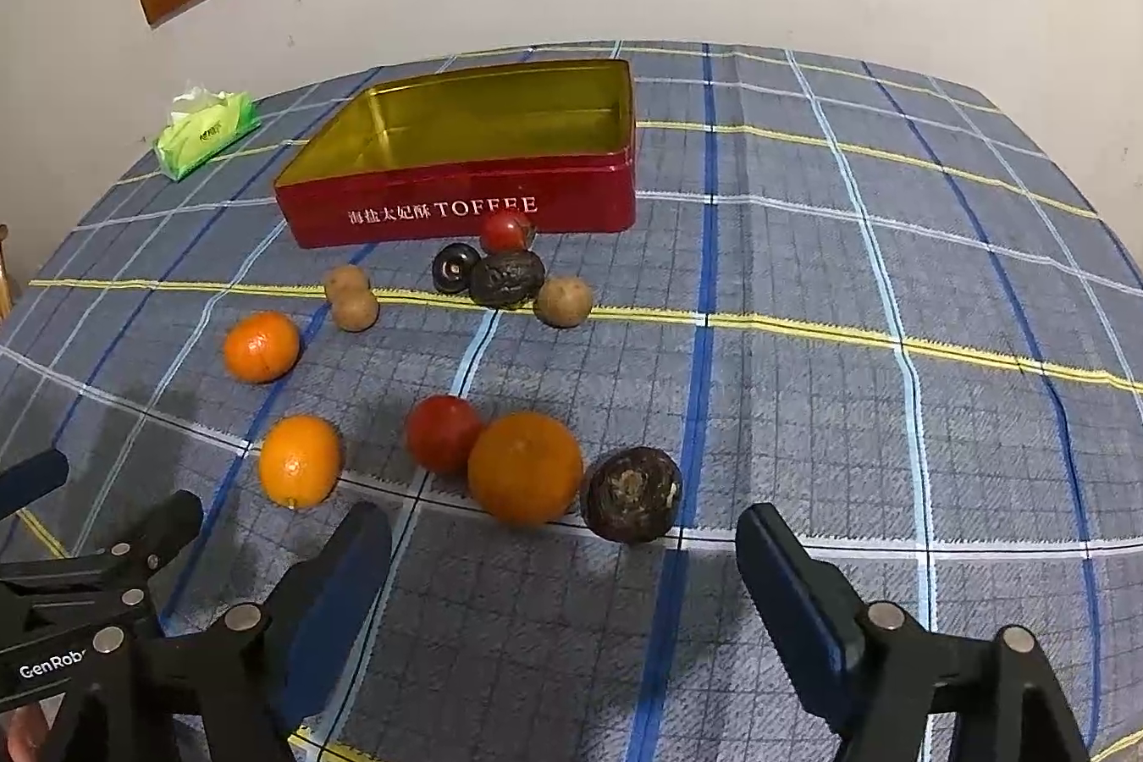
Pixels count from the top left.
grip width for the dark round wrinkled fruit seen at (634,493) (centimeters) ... 3
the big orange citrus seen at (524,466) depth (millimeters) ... 176
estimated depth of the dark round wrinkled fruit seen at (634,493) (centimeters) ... 17
